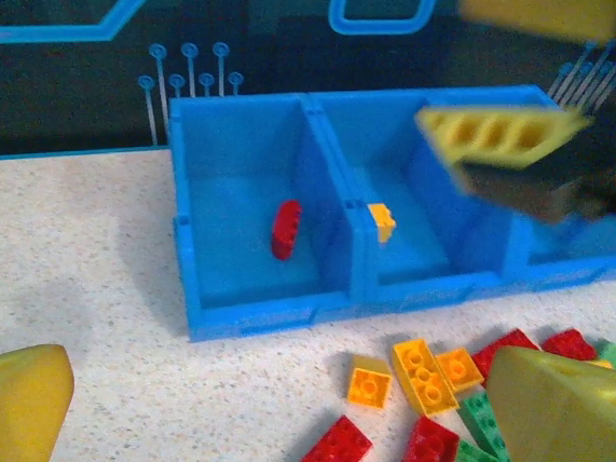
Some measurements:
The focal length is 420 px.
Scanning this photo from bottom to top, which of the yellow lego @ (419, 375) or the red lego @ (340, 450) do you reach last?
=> The yellow lego.
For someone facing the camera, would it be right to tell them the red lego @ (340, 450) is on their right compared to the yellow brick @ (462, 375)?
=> Yes.
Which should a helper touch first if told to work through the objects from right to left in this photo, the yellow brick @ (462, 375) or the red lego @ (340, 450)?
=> The yellow brick.
